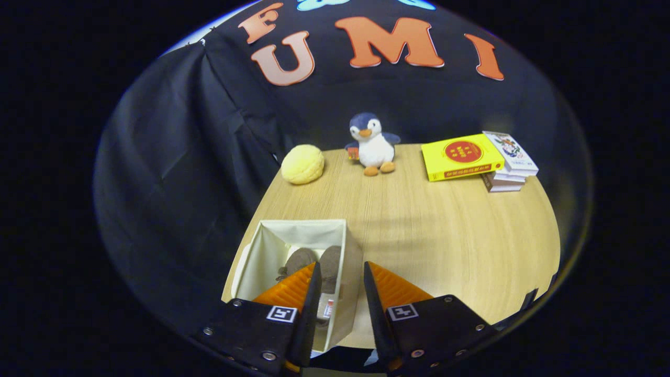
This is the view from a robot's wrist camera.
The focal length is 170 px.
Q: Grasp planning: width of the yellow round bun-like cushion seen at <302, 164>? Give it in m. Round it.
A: 0.16 meters
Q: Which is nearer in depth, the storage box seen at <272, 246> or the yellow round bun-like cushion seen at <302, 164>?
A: The storage box
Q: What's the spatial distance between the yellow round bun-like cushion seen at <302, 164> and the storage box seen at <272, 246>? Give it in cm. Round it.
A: 34 centimeters
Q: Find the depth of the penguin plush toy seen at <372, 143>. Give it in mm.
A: 534 millimeters
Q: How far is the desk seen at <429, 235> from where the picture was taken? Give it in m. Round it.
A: 0.39 meters
